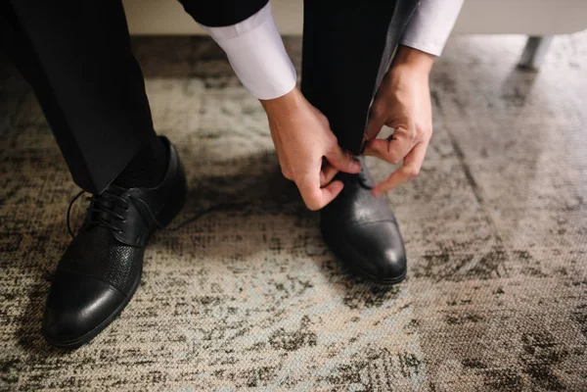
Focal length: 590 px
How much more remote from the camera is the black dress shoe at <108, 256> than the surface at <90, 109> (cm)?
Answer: 10.9
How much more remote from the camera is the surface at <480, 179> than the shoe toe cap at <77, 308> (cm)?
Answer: 18.7
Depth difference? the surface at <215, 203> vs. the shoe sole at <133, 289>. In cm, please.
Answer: 10.5
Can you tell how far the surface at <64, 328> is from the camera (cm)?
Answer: 61.5
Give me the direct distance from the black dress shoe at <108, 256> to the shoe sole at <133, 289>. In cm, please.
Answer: 4.8
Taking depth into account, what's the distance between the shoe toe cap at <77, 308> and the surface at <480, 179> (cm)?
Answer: 54.0
